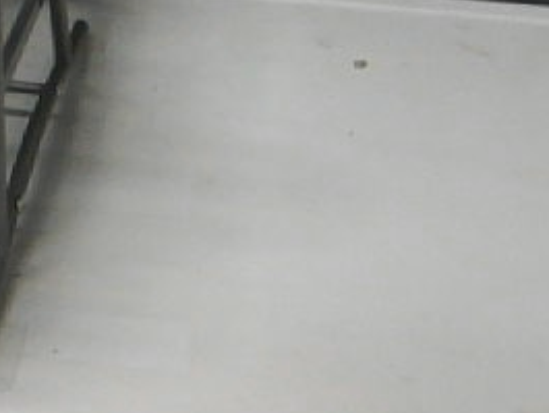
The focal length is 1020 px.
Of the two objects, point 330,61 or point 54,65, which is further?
point 330,61

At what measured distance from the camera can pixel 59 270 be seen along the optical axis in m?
0.48

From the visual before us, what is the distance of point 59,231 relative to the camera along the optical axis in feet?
1.66

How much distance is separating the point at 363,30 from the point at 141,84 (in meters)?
0.15

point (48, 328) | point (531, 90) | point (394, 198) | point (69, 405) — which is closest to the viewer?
point (69, 405)

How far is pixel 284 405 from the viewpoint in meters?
0.44

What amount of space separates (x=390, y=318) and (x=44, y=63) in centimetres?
25.6

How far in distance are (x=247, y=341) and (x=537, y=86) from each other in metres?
0.28

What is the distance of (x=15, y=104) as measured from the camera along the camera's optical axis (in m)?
0.56

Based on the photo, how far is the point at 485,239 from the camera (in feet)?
1.76

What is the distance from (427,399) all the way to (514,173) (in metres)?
0.17

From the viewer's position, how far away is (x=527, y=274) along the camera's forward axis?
52.2 centimetres

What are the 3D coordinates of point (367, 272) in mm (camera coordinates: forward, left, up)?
(510, -45, -33)

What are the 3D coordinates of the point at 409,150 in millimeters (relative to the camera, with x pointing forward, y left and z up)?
(587, -73, 30)

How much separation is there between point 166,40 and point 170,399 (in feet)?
0.93

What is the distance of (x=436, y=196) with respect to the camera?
0.56m

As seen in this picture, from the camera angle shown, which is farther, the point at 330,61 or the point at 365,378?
the point at 330,61

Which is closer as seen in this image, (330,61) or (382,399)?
(382,399)

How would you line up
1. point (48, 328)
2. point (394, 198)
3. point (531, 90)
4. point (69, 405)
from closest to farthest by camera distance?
point (69, 405) → point (48, 328) → point (394, 198) → point (531, 90)

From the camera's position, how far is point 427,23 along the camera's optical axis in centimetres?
68.7

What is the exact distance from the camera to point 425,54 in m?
0.66

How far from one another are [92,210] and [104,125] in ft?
0.24

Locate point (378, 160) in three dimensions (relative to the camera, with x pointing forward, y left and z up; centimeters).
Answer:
(57.8, -5.5, 2.4)
